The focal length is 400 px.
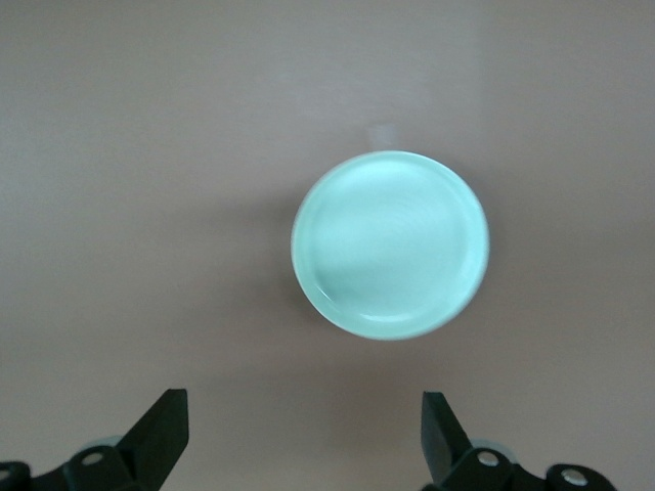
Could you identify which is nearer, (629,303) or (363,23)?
(363,23)

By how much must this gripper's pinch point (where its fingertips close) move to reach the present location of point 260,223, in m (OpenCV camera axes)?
(-0.058, -0.088, 0.223)

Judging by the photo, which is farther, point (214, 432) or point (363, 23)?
point (214, 432)

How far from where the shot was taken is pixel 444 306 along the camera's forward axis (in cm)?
39.9

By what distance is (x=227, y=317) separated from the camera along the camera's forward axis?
413 mm

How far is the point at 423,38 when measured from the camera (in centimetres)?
34.2

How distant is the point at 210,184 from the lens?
37.9 centimetres

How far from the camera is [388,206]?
0.378 metres

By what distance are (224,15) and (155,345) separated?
0.331 m

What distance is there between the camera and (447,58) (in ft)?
1.134

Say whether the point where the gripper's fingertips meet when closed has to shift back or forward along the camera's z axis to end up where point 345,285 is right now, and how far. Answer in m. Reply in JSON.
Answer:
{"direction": "forward", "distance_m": 0.236}

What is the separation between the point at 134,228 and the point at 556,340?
444mm

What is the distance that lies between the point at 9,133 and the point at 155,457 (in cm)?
39.2

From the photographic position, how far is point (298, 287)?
0.403 m

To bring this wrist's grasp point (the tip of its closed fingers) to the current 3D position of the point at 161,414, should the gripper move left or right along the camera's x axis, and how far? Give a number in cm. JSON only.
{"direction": "left", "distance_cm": 4.5}

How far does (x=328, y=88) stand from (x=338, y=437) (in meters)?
0.368

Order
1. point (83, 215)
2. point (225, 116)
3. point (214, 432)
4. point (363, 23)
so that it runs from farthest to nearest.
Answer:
point (214, 432) → point (83, 215) → point (225, 116) → point (363, 23)

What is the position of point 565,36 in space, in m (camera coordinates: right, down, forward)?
(0.202, -0.184, 0.338)

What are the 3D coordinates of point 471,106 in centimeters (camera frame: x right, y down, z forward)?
(12.6, -12.9, 35.5)

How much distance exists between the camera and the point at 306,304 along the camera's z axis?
408mm

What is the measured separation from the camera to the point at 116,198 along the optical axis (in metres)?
0.384

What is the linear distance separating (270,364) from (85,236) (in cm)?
22.9

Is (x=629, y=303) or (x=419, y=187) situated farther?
(x=629, y=303)

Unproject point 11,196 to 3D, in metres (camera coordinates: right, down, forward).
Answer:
(-0.313, -0.052, 0.386)

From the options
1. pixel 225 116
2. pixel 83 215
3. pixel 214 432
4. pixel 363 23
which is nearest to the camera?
pixel 363 23

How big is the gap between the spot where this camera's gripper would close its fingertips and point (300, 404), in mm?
294

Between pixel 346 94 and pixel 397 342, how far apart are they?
25.0 centimetres
